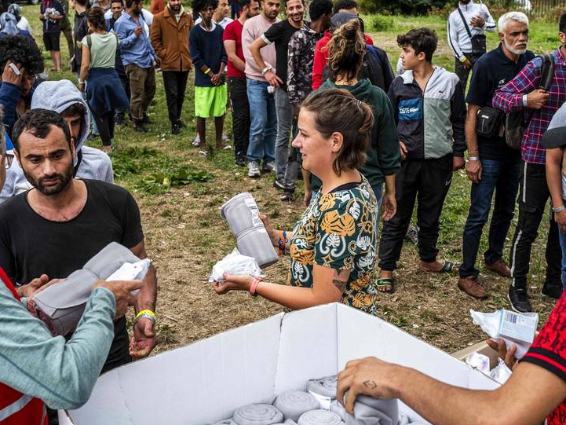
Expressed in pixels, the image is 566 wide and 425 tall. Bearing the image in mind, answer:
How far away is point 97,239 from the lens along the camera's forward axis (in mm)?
3043

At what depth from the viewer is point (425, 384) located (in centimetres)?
168

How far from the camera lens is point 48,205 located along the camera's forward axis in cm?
304

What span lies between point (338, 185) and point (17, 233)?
140cm

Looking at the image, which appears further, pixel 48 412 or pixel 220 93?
pixel 220 93

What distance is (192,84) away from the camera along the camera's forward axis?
14852mm

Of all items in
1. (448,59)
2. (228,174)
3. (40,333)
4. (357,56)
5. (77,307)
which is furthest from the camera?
(448,59)

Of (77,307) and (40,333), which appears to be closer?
(40,333)

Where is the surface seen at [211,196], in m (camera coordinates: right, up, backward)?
(-0.84, 0.19, -8.18)

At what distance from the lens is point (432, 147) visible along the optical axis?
5.52 m

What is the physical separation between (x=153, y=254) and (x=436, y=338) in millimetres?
2843

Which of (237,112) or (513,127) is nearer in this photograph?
(513,127)

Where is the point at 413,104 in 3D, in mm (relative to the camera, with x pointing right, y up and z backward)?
(1032, 859, -5580)

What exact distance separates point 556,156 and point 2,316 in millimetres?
3801

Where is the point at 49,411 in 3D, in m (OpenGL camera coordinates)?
(-0.79, -0.67, -2.34)

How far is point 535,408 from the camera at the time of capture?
58.8 inches

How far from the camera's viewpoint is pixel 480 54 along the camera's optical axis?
11508 mm

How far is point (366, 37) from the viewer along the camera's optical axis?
6942mm

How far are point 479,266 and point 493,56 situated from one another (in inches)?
71.7

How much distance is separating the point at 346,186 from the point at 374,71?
11.0 ft

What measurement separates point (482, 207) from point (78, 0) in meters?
9.18

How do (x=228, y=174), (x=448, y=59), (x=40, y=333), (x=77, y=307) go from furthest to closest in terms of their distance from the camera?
1. (x=448, y=59)
2. (x=228, y=174)
3. (x=77, y=307)
4. (x=40, y=333)

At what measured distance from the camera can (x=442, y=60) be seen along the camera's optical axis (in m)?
15.5
